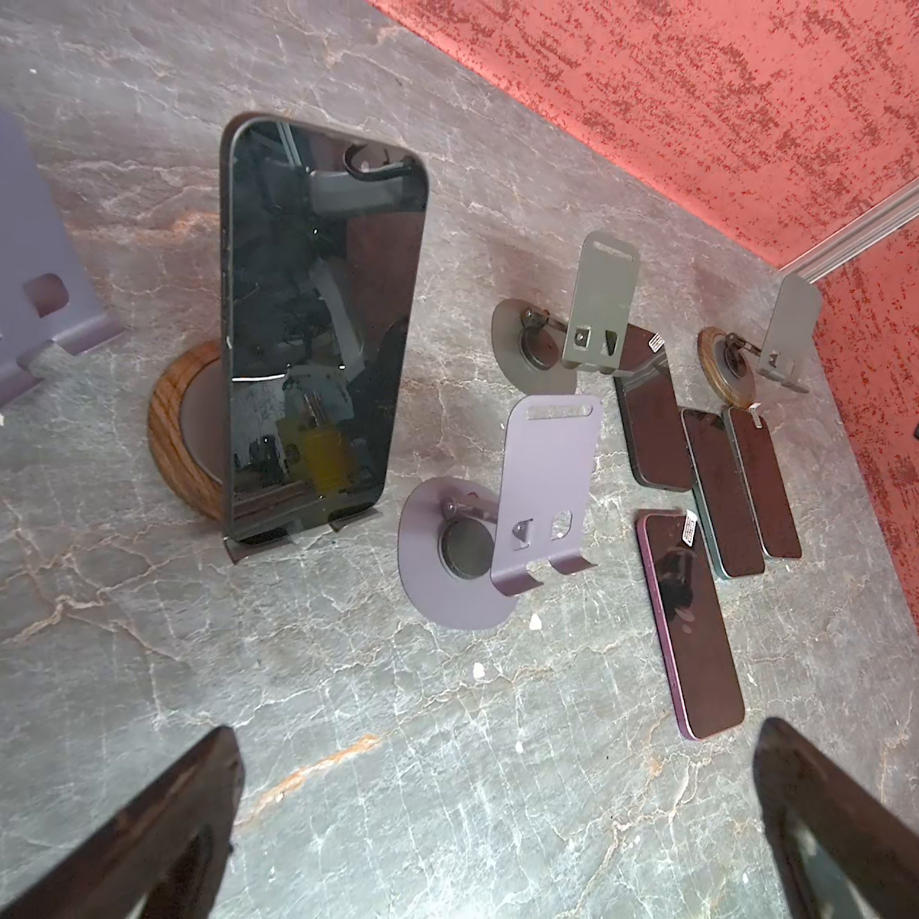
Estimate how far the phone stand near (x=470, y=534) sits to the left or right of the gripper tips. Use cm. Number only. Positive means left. +1.3
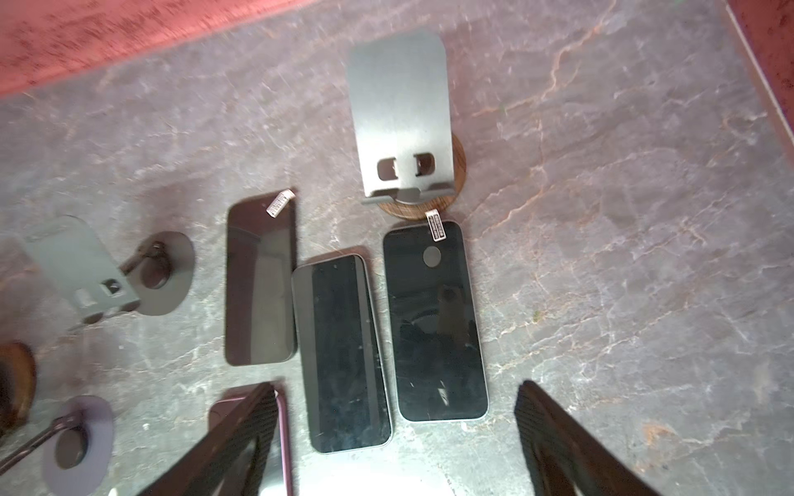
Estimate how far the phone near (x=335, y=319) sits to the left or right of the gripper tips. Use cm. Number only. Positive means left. +4.8
